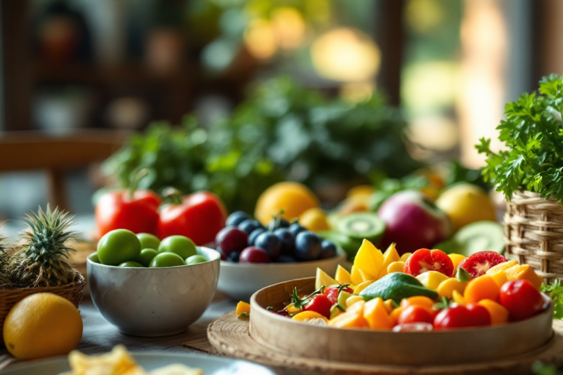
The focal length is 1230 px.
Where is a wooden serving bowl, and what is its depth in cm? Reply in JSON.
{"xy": [389, 341], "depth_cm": 104.9}
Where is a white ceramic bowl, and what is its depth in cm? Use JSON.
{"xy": [153, 293], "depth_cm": 120.3}
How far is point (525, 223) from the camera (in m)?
1.28
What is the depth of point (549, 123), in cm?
123.2
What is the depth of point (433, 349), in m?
1.05
